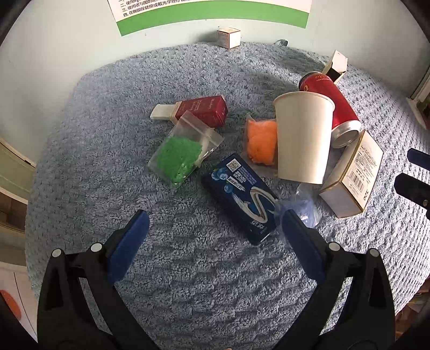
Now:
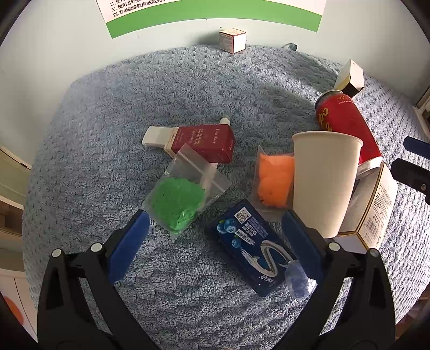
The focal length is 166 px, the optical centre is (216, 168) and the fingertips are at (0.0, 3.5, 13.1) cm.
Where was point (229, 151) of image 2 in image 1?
[222, 116]
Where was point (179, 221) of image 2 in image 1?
[178, 172]
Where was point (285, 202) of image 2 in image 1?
[271, 159]
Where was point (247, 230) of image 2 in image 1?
[237, 177]
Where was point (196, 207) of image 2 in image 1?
[194, 159]
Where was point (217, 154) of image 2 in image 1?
[212, 117]
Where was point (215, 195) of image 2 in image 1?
[211, 149]
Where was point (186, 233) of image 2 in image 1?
[185, 186]
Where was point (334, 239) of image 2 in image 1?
[322, 196]
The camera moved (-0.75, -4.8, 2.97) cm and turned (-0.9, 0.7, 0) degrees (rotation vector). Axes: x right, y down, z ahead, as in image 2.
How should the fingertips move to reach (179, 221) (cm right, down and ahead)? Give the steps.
Same point in image 1: (178, 172)
Lens distortion: small
Corrected for the turn = (178, 172) rotated by (0.9, -0.7, 0) degrees = (176, 169)
Parallax in y = 169 - 221 = -52 px
Pixels from centre = 169 - 168 = 1 px
Depth = (focal length × move down - pixels from centre × move ahead) / parallax = (166 × (-4.8) - 1 × 2.97) / (-52) = (-796.8 - 2.97) / (-52) = -799.77 / (-52) = 15.4 cm
Right of the camera ≈ -3.6 cm
Down from the camera ≈ 5.2 cm
Offset = (right, down, depth) - fingertips = (-3.6, 5.2, 15.4) - (0.0, 3.5, 13.1) = (-3.6, 1.7, 2.3) cm
Between the fingers? no
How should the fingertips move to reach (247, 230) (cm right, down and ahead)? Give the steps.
Same point in image 1: (237, 177)
Lens distortion: small
Corrected for the turn = (237, 177) rotated by (0.9, -0.7, 0) degrees = (235, 174)
Parallax in y = 174 - 230 = -56 px
Pixels from centre = 174 - 168 = 6 px
Depth = (focal length × move down - pixels from centre × move ahead) / parallax = (166 × (-4.8) - 6 × 2.97) / (-56) = (-796.8 - 17.82) / (-56) = -814.62 / (-56) = 14.5 cm
Right of the camera ≈ 3.0 cm
Down from the camera ≈ 5.8 cm
Offset = (right, down, depth) - fingertips = (3.0, 5.8, 14.5) - (0.0, 3.5, 13.1) = (3.0, 2.3, 1.4) cm
Between the fingers? no
